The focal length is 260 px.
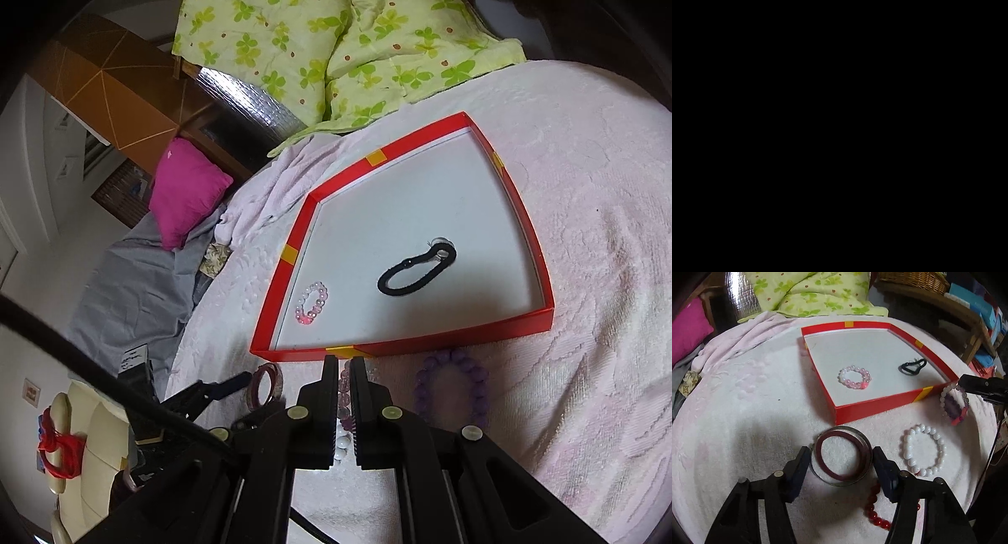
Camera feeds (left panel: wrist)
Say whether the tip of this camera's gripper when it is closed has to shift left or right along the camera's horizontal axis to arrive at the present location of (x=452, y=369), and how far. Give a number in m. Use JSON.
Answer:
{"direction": "right", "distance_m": 0.069}

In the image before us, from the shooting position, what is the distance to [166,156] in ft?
2.372

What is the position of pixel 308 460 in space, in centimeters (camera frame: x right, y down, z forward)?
(-0.9, 5.0, 6.6)

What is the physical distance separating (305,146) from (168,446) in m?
0.644

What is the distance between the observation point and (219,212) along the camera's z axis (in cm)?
75.0

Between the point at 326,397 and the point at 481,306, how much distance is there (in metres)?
0.117

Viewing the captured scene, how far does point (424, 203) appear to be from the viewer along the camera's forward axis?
23.1 centimetres

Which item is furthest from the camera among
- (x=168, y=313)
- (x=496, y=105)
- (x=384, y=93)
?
(x=168, y=313)

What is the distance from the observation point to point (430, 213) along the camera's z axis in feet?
0.718

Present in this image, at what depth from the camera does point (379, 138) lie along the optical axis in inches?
16.67

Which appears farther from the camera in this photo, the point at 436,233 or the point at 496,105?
the point at 496,105

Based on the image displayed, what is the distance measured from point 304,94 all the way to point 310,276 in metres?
0.741

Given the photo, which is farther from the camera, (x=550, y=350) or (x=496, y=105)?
(x=496, y=105)

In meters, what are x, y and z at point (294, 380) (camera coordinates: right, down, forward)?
(-0.045, 0.083, 0.240)

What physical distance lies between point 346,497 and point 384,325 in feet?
0.446

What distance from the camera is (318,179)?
538 millimetres

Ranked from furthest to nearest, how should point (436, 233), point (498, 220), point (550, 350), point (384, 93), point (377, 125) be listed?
point (384, 93)
point (377, 125)
point (436, 233)
point (498, 220)
point (550, 350)

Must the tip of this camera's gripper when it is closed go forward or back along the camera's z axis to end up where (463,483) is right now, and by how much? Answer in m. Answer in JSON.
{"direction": "back", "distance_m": 0.080}

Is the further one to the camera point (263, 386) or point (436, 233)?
point (263, 386)

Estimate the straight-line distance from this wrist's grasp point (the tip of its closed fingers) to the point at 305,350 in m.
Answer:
0.078

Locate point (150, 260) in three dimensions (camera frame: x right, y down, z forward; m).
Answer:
(-0.708, -0.130, 0.765)

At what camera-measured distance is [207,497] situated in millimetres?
41

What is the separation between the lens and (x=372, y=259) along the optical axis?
242 millimetres

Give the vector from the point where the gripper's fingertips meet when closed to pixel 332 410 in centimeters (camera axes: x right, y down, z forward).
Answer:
(-0.4, 0.3, -4.7)

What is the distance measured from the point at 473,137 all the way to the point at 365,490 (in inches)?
14.00

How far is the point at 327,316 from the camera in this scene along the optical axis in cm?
24.3

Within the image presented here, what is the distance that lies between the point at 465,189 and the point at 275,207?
0.488 metres
